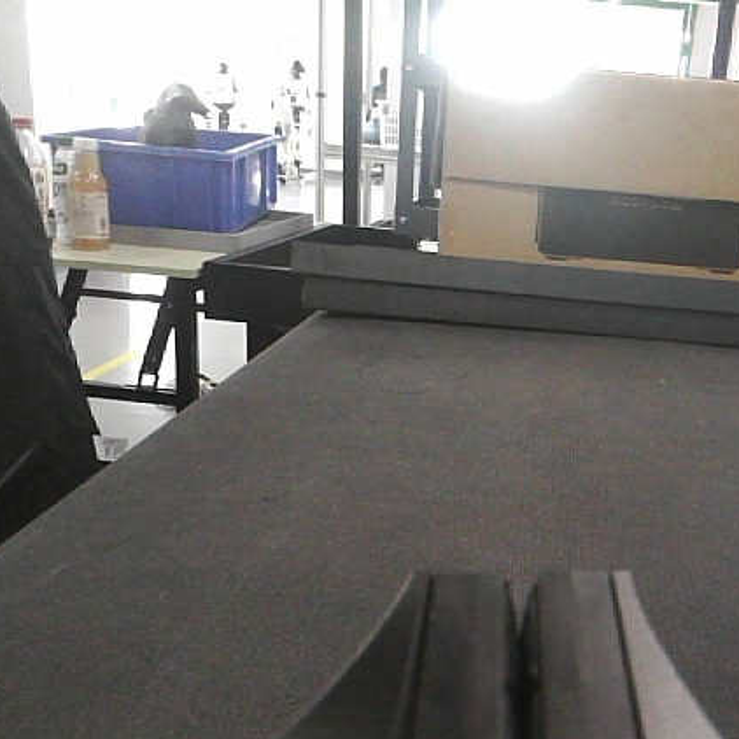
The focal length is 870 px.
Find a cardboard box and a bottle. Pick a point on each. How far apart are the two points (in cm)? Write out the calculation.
Cardboard box: pixel (645, 174), depth ≈ 102.8 cm
Bottle: pixel (86, 193), depth ≈ 166.0 cm
Difference across the image ≈ 95.7 cm
Depth difference = 166.0 - 102.8 = 63.2 cm
Straight-line distance = √(difference across the image² + depth difference²) = √(95.7² + 63.2²) = 114.7 cm
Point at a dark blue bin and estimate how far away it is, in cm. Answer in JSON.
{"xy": [167, 174], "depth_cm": 179.1}
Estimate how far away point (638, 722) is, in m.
0.080
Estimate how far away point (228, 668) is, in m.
0.385
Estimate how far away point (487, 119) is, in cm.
102.7
